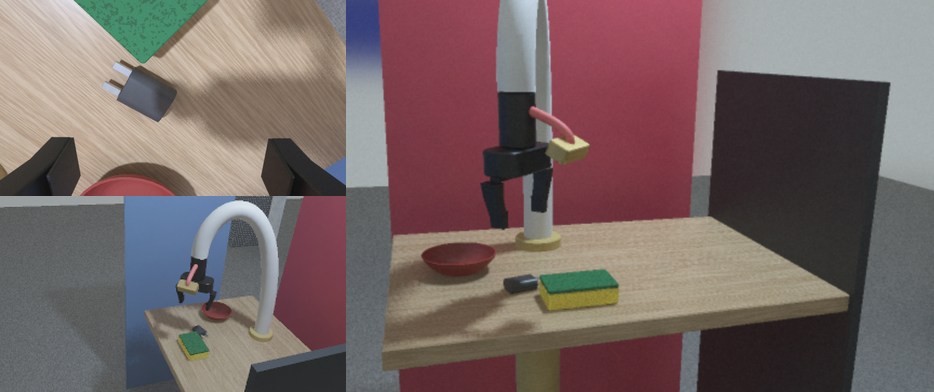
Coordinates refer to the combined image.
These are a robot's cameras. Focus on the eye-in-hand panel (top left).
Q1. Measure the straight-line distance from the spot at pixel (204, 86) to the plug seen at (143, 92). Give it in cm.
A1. 5.9 centimetres

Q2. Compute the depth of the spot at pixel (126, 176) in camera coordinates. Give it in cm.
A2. 25.3 centimetres

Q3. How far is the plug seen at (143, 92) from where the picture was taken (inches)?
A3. 8.9 inches

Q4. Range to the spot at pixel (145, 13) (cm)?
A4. 18.8 centimetres

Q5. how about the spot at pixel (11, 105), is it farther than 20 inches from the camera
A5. no

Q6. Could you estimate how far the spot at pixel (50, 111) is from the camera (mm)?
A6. 259 millimetres

